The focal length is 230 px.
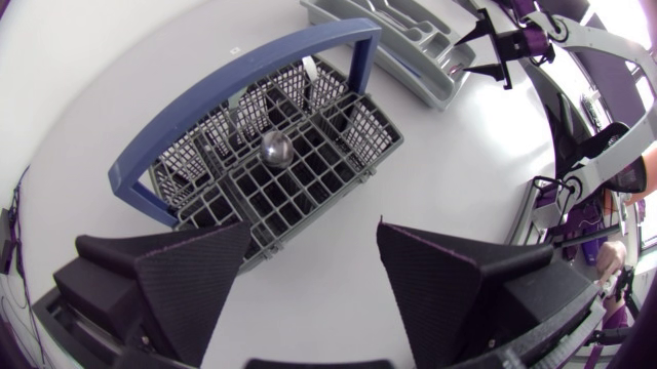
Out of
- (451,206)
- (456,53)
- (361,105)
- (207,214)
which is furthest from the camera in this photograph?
(456,53)

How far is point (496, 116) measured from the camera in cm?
40.6

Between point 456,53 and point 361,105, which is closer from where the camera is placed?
point 361,105

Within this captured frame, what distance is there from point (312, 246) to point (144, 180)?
278 millimetres

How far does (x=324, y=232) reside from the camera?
294 mm

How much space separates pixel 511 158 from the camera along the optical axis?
1.219ft

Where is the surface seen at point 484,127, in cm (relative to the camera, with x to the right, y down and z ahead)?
(34.0, -8.2, 38.8)

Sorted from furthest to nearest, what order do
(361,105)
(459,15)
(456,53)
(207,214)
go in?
(459,15) → (456,53) → (361,105) → (207,214)

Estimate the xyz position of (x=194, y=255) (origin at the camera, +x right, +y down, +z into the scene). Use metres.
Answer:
(-0.038, 0.027, 0.061)

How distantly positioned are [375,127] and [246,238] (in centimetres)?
16.7

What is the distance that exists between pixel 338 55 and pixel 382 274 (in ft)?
1.247

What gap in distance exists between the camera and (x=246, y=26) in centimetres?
42.3

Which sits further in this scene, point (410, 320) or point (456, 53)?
point (456, 53)

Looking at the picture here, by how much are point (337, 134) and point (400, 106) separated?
0.727 ft

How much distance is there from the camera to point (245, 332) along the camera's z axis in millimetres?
236

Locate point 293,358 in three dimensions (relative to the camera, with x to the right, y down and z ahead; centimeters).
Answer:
(-3.4, 25.2, 22.9)

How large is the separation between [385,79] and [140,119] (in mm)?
459

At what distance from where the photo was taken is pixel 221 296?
7.5cm

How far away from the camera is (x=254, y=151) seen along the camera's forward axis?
19.5 centimetres

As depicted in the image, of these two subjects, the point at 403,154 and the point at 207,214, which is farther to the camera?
the point at 403,154

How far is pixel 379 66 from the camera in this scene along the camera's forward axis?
1.312 feet

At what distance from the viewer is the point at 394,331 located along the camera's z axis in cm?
25.1
